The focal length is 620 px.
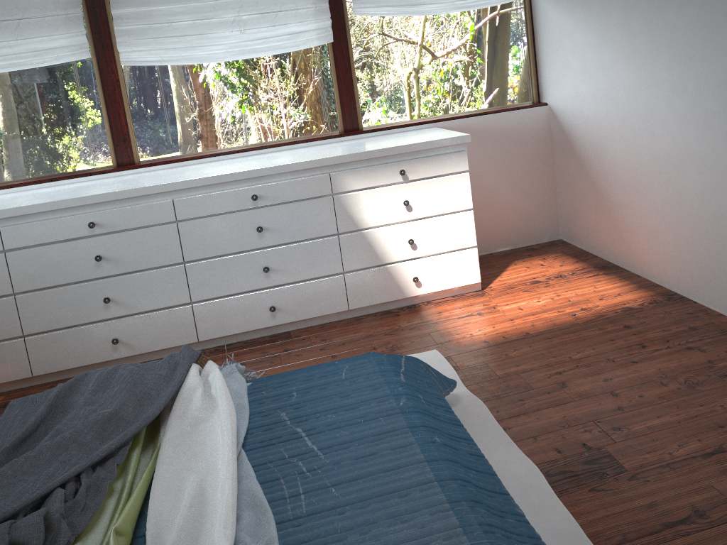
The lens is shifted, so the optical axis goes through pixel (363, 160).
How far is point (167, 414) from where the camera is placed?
187cm

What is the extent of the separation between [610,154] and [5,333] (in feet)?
10.6

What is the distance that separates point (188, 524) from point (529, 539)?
2.50ft

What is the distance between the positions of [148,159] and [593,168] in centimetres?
262

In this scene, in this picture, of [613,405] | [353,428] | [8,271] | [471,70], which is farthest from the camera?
[471,70]

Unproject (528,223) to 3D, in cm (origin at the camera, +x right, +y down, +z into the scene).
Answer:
(109, 42, 409)

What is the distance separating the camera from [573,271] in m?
3.55

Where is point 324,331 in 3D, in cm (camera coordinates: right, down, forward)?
(-20, 88, 319)

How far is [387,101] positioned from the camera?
3917 millimetres

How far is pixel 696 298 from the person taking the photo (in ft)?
9.70

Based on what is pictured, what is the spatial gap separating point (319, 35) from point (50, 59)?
1494mm

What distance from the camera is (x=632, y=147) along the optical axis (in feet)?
10.6

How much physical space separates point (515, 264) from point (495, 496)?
7.74ft

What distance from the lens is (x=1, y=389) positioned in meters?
2.97

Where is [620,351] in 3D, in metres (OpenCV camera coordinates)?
(1.07, 0.80, 2.59)

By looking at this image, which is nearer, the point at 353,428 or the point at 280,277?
the point at 353,428

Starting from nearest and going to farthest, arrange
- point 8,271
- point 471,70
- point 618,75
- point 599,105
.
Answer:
point 8,271, point 618,75, point 599,105, point 471,70

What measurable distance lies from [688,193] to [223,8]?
263cm

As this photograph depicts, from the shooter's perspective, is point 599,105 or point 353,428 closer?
point 353,428

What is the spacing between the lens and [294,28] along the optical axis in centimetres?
363

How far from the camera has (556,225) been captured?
414 cm

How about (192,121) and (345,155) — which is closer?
(345,155)

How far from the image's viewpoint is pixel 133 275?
3.01 meters
